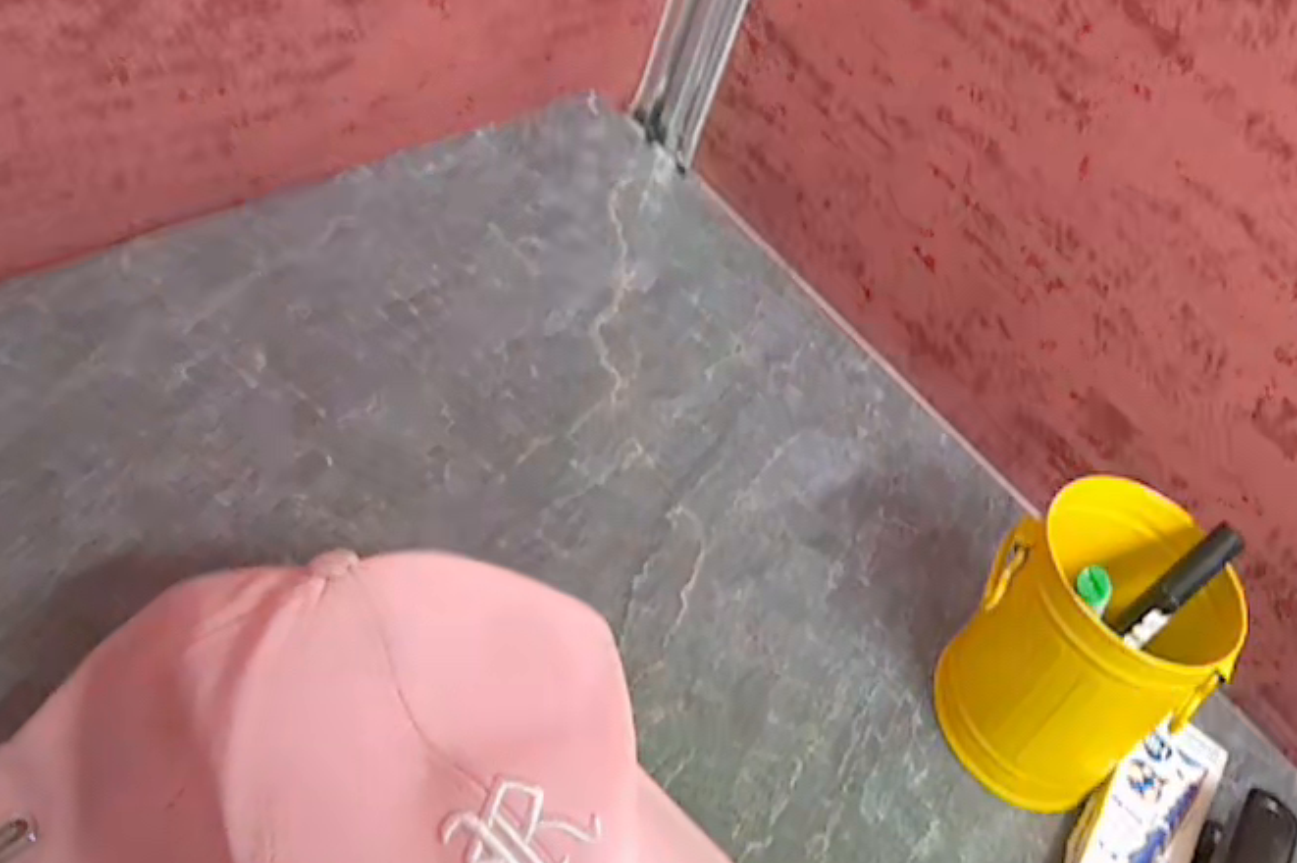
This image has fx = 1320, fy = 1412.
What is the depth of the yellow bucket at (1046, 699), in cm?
52.4
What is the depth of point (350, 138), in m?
0.668
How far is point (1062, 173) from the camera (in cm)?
71.6
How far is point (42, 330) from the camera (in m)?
0.556
